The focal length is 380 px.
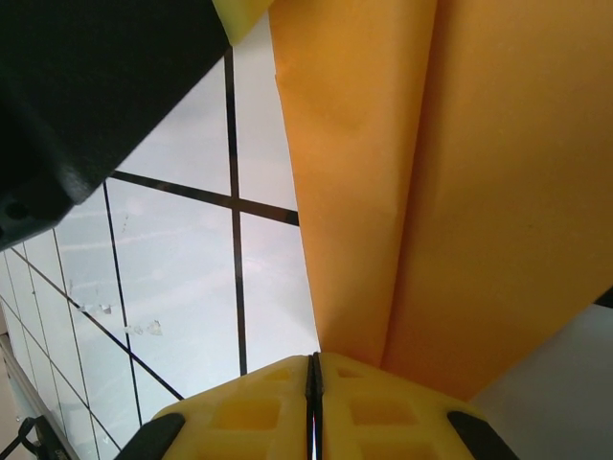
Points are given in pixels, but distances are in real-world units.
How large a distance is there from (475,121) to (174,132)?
0.330ft

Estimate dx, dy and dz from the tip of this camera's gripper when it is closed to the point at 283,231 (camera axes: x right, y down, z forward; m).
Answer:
(-0.008, -0.035, 0.011)

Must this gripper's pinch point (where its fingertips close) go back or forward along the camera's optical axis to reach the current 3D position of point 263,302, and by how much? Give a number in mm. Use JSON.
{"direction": "forward", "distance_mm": 25}

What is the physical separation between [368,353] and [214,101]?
8.3cm

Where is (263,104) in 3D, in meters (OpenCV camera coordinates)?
(-0.011, -0.034, 0.099)

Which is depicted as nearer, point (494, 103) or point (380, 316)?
point (494, 103)

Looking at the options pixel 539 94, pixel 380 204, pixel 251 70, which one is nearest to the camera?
pixel 539 94

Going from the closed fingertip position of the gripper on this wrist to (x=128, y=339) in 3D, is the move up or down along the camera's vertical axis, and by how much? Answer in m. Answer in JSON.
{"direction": "down", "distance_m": 0.024}

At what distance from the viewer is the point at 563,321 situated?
63 millimetres

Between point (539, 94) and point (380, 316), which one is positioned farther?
point (380, 316)

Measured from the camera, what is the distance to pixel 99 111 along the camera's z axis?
0.055 m

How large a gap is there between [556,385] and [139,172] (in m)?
0.152

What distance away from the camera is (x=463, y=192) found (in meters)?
0.069

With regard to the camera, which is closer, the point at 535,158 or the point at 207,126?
the point at 535,158

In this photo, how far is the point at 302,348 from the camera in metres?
0.110

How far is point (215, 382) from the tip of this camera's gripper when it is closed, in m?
0.073

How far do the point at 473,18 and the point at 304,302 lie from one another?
2.96 inches

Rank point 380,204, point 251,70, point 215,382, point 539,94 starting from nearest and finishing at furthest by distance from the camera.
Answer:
point 539,94
point 380,204
point 251,70
point 215,382

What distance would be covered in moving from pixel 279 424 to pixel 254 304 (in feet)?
0.202

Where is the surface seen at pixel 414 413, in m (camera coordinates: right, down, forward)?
(0.018, 0.031, 0.064)

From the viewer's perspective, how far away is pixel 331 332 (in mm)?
95

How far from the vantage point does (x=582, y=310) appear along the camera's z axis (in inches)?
2.42

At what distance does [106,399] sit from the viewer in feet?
0.864

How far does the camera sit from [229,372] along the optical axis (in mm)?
141

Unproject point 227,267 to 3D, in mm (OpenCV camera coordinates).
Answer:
(-26, 11, 127)

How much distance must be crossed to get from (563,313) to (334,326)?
0.049m

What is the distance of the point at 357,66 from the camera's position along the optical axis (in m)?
0.075
